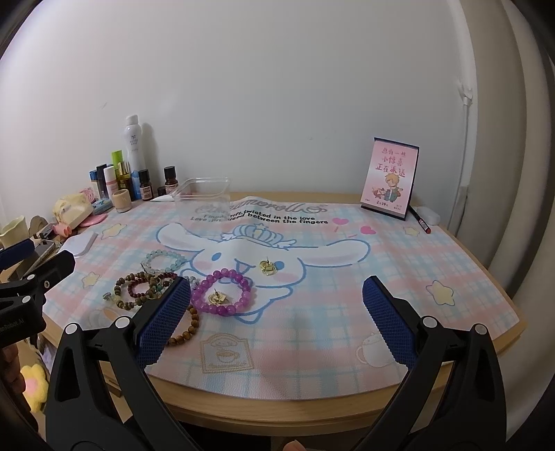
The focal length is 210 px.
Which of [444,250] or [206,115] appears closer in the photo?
[444,250]

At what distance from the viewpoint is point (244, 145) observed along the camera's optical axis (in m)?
0.52

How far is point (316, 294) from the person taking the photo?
0.23 meters

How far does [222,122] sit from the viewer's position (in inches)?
19.33

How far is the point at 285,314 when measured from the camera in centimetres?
20.3

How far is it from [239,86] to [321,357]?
0.56 meters

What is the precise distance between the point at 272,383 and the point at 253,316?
3.02 inches

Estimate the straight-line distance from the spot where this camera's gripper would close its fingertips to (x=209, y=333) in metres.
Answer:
0.11

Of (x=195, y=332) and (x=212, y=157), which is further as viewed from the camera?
(x=212, y=157)

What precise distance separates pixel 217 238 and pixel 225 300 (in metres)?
0.14

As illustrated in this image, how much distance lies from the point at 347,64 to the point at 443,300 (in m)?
0.55

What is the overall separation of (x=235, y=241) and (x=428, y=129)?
59.6 centimetres

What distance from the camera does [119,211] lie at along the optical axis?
1.395 feet

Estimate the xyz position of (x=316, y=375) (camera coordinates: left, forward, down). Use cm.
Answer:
(-3.4, 13.9, 12.9)

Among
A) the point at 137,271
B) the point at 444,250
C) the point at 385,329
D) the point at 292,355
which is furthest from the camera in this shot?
the point at 444,250

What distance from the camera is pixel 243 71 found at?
0.43 metres

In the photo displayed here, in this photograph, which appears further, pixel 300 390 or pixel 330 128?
pixel 330 128

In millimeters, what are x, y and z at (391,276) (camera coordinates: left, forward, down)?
(-150, 242, 74)

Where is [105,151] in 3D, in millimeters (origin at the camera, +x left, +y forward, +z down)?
(560, 506, -224)

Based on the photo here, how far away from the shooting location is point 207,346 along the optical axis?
0.16 m

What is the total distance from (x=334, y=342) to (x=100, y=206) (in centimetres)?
60.9

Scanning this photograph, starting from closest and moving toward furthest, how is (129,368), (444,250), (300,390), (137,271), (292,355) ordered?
1. (129,368)
2. (300,390)
3. (292,355)
4. (137,271)
5. (444,250)

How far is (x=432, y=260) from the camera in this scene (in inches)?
10.50

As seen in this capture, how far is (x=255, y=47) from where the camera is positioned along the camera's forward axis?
1.327 ft

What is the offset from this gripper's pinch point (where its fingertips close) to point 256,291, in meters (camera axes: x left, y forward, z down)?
(0.024, 0.104, 0.045)

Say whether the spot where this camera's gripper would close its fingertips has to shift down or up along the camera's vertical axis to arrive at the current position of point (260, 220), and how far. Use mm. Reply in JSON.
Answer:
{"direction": "up", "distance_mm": 35}

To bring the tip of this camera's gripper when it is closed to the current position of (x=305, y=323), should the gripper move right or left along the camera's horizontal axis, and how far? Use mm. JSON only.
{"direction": "right", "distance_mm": 28}
